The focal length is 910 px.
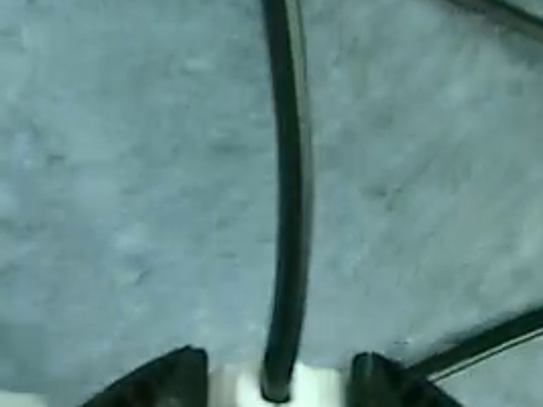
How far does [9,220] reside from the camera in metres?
0.183

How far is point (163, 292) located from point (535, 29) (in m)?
0.102

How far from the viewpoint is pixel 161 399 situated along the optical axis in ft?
0.380

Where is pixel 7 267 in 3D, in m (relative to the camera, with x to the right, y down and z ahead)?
(-0.052, 0.013, 0.184)

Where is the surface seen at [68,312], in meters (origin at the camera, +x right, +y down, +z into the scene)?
(-0.042, 0.022, 0.189)

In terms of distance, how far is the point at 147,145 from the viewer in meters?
0.188

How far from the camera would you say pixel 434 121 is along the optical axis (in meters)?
0.206

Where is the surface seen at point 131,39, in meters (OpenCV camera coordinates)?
(-0.028, -0.033, 0.185)

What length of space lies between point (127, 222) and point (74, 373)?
33mm

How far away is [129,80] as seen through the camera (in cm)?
18.6

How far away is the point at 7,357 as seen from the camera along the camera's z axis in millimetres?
186

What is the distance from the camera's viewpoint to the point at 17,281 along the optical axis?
185mm

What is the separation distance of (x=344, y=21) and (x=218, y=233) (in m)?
0.053

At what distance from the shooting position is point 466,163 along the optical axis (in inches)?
8.29

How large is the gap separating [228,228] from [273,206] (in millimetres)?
11

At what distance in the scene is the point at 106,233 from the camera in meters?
0.189
